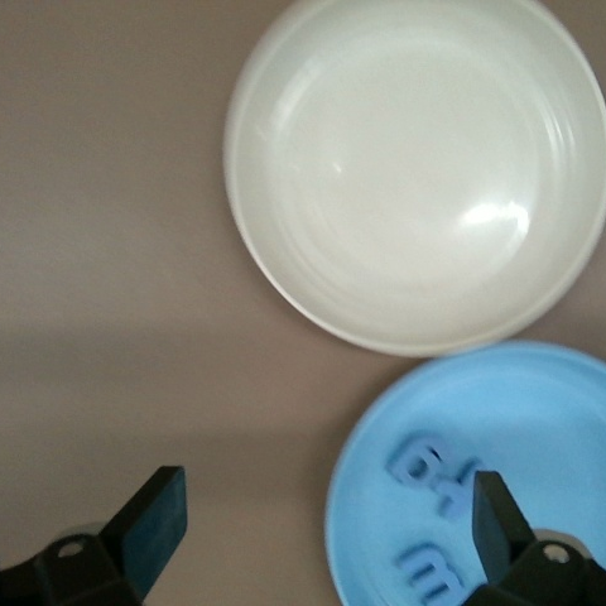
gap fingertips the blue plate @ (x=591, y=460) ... 17.3 cm
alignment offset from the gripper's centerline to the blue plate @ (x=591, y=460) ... right 13.7 cm, down 3.0 cm
